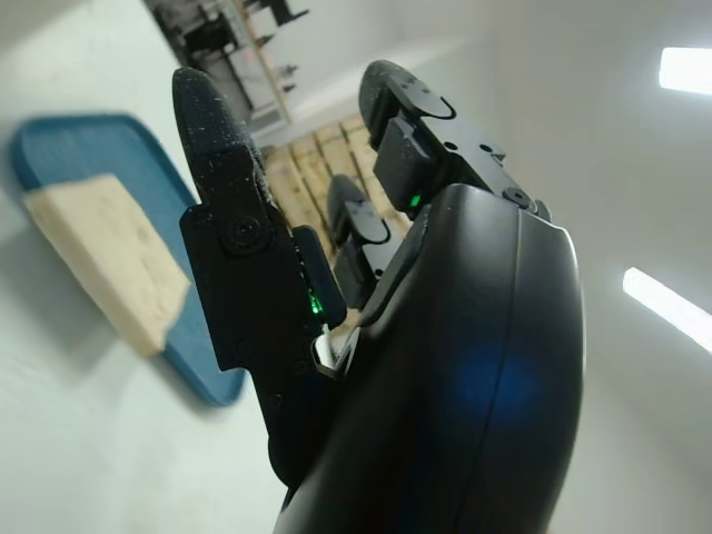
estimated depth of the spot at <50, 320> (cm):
16.4
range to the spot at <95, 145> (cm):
23.3
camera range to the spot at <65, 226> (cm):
15.2
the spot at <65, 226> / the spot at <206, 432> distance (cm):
17.3
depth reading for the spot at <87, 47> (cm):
27.3
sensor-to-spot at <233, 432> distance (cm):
27.6
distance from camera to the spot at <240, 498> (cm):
25.8
